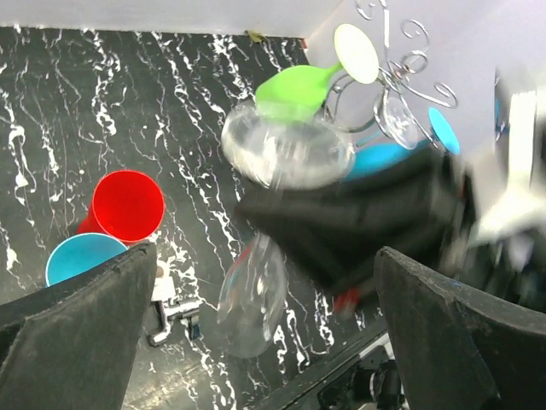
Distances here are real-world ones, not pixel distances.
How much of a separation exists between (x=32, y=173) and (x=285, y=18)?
2.076 feet

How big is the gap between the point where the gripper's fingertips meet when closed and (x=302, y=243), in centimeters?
8.0

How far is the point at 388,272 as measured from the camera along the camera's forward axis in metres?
0.132

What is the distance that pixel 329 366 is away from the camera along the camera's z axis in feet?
2.300

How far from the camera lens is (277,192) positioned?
224 mm

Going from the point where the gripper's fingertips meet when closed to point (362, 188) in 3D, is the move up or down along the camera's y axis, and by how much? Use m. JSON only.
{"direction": "up", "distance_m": 0.029}

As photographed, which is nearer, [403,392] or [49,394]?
[49,394]

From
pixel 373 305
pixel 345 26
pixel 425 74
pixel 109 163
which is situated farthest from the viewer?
pixel 425 74

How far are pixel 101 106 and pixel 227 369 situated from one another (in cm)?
48.0

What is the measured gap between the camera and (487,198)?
0.176 meters

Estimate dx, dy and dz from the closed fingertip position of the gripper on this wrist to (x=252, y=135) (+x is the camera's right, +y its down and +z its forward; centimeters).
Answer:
(-0.7, -5.7, 5.4)

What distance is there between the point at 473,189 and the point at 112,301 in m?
0.172

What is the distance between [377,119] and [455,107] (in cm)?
38.5

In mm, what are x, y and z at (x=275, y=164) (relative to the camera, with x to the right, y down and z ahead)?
(2, -21, 195)

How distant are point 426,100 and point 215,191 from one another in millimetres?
478

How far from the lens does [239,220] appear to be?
690 millimetres

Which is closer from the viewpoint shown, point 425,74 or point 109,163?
point 109,163

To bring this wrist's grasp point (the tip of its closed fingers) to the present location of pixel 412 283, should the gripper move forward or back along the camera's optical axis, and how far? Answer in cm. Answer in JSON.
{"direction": "back", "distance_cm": 3.9}

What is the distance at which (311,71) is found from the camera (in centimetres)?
50.4

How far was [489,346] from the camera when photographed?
73 mm

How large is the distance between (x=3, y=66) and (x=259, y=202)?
54.8 centimetres

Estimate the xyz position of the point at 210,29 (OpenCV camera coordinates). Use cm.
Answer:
(-13.3, -37.3, 78.4)

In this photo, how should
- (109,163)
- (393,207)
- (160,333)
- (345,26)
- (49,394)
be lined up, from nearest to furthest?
1. (49,394)
2. (393,207)
3. (345,26)
4. (160,333)
5. (109,163)

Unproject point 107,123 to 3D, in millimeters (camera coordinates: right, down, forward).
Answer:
(-275, -135, 607)

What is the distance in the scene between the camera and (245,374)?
1.989 feet

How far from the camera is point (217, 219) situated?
26.15 inches

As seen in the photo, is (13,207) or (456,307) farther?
(13,207)
